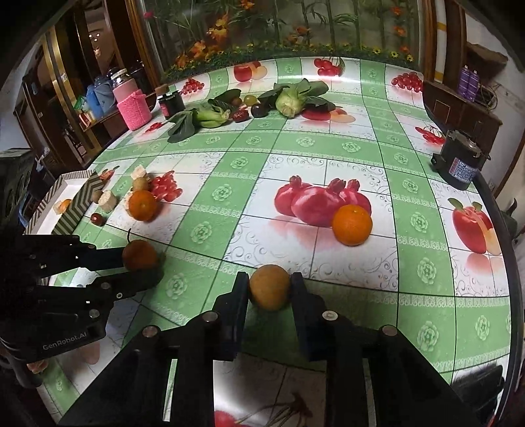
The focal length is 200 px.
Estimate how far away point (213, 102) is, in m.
0.310
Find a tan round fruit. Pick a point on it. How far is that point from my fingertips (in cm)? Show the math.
Where the fingertips would meet: pixel (269, 282), depth ≈ 12.9 cm
Tan round fruit: pixel (270, 280), depth ≈ 10.5 cm
Forward = object depth - fingertip depth = 10.5 - 12.9 = -2.4 cm
Right of the fingertips ≈ 0.0 cm
Down from the fingertips ≈ -0.7 cm
Total distance = sqrt(forward^2 + right^2 + down^2) = sqrt((-2.4)^2 + 0.0^2 + (-0.7)^2) = 2.5 cm
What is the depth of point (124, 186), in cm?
24.9
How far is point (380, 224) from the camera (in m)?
0.152
